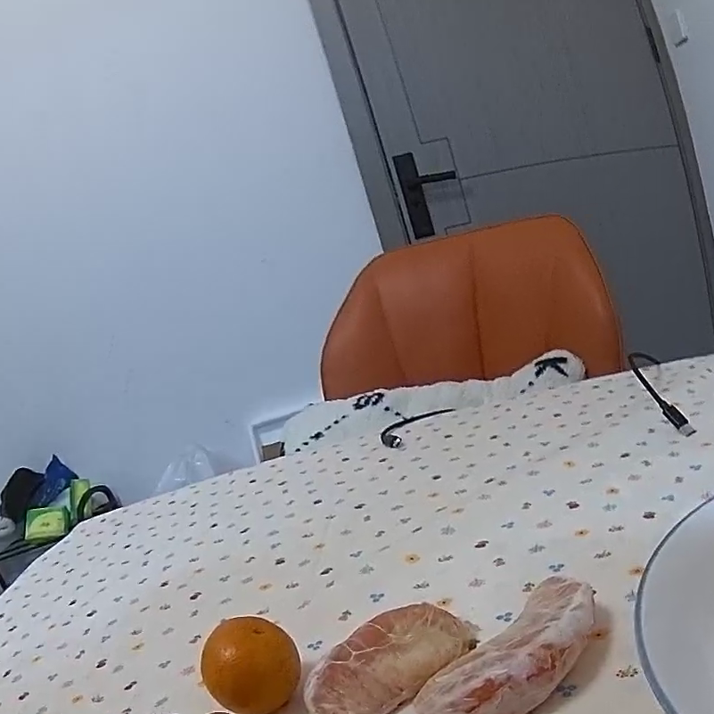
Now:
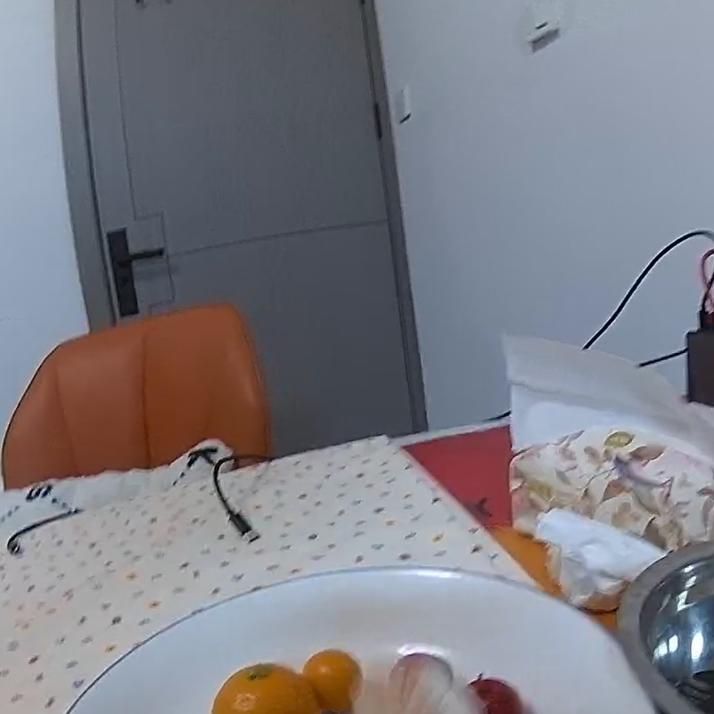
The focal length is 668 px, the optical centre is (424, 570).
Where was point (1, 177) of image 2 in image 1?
[269, 108]
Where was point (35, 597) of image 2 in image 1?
[448, 485]
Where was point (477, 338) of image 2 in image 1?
out of view
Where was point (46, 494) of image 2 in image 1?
[377, 402]
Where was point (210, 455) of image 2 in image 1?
[560, 365]
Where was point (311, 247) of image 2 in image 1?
[605, 170]
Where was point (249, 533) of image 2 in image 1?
[685, 427]
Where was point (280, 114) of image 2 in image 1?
[553, 39]
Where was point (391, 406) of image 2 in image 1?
[695, 332]
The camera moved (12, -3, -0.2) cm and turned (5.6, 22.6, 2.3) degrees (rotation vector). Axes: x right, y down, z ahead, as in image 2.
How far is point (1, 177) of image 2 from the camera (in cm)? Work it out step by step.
In image 1: (269, 108)
Lens distortion: too large to triangulate
Estimated depth ≈ 124.1 cm
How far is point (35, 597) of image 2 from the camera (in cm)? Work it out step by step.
In image 1: (448, 485)
Lens distortion: too large to triangulate
Estimated depth ≈ 41.0 cm
